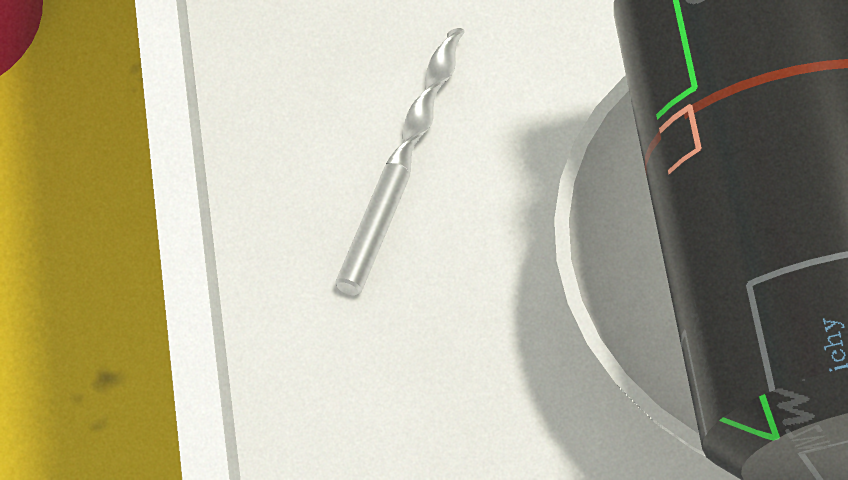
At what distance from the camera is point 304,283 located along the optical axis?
491 millimetres

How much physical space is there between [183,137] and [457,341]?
0.423ft

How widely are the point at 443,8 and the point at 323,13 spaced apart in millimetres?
29

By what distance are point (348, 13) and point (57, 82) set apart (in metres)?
0.070

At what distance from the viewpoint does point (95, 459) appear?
472mm

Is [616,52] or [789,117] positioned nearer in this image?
[789,117]

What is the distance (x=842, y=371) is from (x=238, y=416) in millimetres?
146

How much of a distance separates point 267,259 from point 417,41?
2.69 inches

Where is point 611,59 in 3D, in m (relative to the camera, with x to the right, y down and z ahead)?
(0.044, -0.042, 0.522)

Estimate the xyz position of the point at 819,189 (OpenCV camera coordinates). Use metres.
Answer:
(0.070, -0.009, 0.393)

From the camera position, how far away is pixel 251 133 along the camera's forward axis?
1.676 feet

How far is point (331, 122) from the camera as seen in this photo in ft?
1.681

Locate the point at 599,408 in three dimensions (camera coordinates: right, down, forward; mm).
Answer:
(37, 36, 475)

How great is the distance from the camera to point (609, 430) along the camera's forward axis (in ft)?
1.551

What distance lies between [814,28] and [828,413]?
7.2 centimetres

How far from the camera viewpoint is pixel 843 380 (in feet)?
1.249

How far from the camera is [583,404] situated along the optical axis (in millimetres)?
476

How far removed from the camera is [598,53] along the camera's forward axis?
20.59 inches

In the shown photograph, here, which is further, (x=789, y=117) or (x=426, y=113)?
(x=426, y=113)

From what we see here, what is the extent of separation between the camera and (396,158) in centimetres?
50.2
